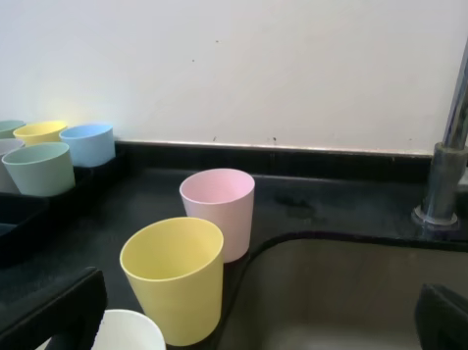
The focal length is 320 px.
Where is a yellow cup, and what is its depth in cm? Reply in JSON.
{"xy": [171, 258], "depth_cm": 28.2}
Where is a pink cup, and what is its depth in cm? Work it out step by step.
Pixel: (217, 190)
Endpoints: (187, 212), (251, 217)
Apparent span = √((251 - 187)² + (217 - 212)²) = 64 px
Actual span ≈ 6.7 cm
Depth = focal length × actual span / apparent span = 320 × 6.7 / 64 = 33.5 cm
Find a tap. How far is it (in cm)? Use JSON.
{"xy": [452, 179], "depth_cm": 36.9}
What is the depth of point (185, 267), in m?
0.288
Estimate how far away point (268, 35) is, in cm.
44.8
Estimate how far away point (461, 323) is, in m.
0.077
